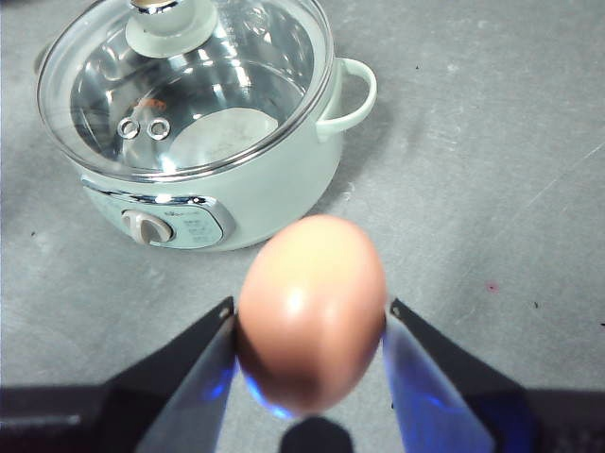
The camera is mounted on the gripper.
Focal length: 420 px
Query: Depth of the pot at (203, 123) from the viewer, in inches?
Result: The pot at (203, 123) sits about 18in away.
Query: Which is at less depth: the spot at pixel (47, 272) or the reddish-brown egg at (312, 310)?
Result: That's the reddish-brown egg at (312, 310).
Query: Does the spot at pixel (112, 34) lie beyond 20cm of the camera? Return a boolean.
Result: true
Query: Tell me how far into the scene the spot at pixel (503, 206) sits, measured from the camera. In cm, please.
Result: Close to 41cm.
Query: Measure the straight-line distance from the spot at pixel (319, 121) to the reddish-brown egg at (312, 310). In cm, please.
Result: Roughly 24cm.
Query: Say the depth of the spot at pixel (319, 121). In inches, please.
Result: It's 13in away.
